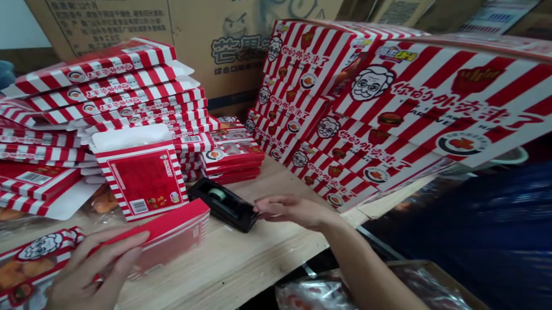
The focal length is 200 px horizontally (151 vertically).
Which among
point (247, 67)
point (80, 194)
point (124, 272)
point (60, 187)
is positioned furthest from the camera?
point (247, 67)

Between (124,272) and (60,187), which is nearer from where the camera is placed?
(124,272)

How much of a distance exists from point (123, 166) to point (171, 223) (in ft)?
0.600

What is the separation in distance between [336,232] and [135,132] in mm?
376

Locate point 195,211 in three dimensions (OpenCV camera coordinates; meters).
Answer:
(-0.093, 0.088, 0.226)

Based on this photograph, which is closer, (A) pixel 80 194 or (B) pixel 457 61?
(B) pixel 457 61

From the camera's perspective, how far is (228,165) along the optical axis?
16.71 inches

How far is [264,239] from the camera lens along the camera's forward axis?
1.348 ft

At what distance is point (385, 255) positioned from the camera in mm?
844

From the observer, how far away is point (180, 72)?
0.290 meters

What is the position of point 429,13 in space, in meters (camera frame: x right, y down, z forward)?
(1.482, -1.926, 2.593)

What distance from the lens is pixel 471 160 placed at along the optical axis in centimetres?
31.9

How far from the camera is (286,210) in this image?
346 millimetres

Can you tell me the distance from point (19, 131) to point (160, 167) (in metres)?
0.243

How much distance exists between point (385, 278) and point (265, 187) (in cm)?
26.8

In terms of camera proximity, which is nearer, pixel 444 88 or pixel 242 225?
pixel 444 88

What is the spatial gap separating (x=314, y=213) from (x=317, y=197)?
0.720 feet

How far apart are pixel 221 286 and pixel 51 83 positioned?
46.0 cm

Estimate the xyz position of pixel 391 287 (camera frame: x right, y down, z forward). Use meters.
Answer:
(0.127, 0.208, 0.301)

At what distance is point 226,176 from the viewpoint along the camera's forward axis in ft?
1.541

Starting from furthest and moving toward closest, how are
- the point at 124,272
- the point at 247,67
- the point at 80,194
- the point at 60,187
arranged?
the point at 247,67 → the point at 80,194 → the point at 60,187 → the point at 124,272

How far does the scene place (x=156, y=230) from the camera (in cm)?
19.1

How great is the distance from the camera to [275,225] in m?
0.441
